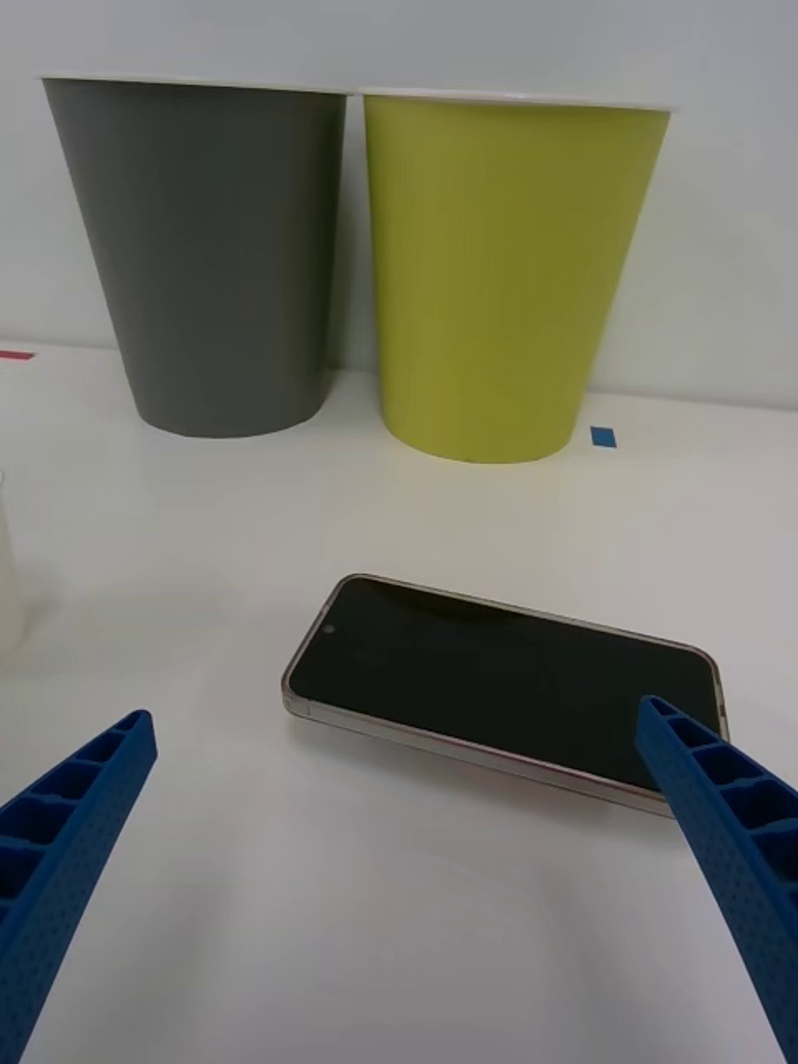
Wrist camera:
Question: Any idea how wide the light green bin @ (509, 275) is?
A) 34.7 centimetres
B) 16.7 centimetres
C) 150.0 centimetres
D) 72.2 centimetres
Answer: B) 16.7 centimetres

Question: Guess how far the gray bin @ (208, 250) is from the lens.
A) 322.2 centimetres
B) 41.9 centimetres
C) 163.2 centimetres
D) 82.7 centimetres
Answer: B) 41.9 centimetres

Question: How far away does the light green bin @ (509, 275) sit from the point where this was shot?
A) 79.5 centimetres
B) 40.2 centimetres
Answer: B) 40.2 centimetres

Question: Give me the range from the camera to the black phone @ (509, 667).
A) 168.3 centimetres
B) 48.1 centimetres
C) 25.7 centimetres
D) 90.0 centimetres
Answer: C) 25.7 centimetres

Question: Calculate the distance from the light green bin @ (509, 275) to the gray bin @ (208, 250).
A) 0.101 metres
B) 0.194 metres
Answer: B) 0.194 metres

